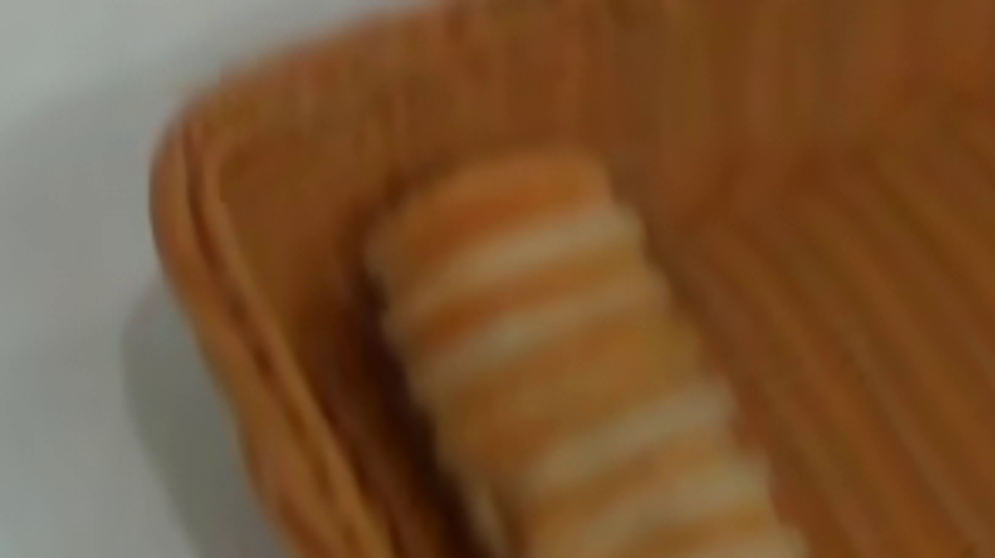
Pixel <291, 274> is 3 cm above the table.
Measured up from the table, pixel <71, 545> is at 0 cm.
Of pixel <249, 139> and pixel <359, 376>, pixel <249, 139> is higher.
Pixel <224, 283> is 9 cm above the table.
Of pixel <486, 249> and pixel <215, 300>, pixel <215, 300> is higher.
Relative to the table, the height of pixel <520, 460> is 5 cm.
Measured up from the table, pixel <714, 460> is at 6 cm.
